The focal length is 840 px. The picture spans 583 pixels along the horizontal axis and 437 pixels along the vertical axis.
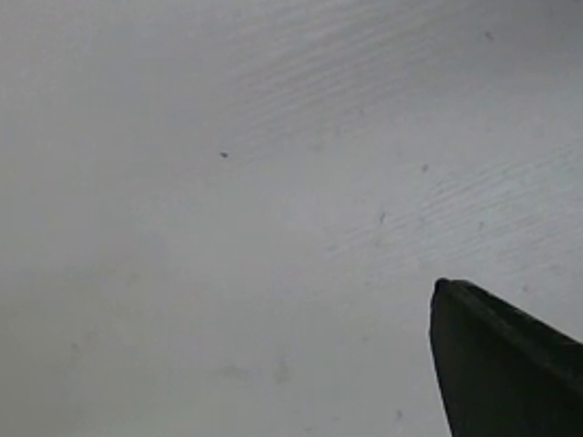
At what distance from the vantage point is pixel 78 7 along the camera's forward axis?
329 mm

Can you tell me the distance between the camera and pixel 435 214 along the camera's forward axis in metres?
0.391

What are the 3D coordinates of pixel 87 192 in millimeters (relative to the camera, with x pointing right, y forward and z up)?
(-87, 350, 11)

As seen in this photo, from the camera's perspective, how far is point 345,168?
1.232ft

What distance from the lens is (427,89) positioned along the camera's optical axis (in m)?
0.375

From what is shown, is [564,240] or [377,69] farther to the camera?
[564,240]

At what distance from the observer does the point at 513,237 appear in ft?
1.325

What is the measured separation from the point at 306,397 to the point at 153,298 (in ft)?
0.292

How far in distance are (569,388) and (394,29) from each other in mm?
286

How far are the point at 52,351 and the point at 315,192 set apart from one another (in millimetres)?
136

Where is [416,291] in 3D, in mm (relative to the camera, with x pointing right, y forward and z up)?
(57, 399, -34)

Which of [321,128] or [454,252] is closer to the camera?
[321,128]

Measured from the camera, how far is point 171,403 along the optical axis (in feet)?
1.263

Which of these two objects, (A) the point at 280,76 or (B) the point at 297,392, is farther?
(B) the point at 297,392

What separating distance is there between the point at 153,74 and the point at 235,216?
0.071 meters

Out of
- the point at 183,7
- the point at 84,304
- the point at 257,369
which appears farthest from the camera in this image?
the point at 257,369

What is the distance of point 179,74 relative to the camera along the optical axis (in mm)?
347

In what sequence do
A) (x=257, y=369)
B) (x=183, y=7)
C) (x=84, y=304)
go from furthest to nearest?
1. (x=257, y=369)
2. (x=84, y=304)
3. (x=183, y=7)

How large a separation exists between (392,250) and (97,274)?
0.438 feet

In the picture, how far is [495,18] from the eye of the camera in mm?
375

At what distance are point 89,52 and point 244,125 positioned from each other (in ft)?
0.236

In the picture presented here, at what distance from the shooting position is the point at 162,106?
34.9 cm

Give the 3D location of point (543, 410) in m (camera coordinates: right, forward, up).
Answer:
(0.030, 0.104, -0.023)
